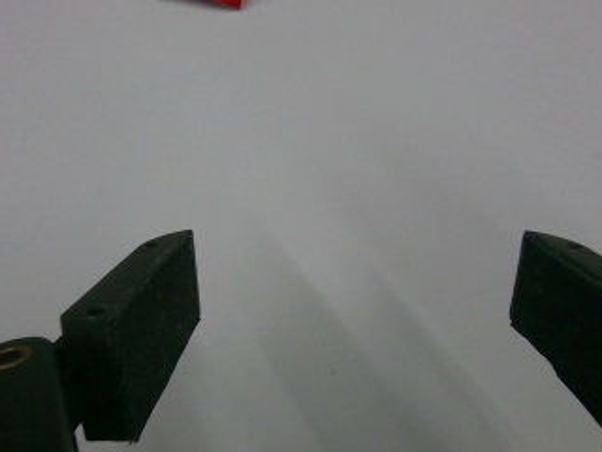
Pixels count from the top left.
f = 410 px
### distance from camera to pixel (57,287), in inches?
5.3 in or so.

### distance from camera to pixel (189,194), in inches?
6.1 in or so.

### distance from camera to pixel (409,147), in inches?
6.8 in or so.

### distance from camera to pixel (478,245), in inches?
5.9 in or so.

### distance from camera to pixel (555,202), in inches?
6.4 in or so.

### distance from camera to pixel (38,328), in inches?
5.0 in or so.

